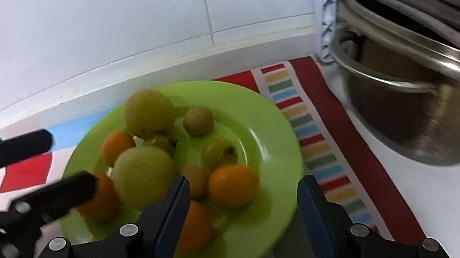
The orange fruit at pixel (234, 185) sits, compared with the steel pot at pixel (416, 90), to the left in the photo.
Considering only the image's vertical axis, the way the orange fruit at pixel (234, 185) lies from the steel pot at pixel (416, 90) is down.
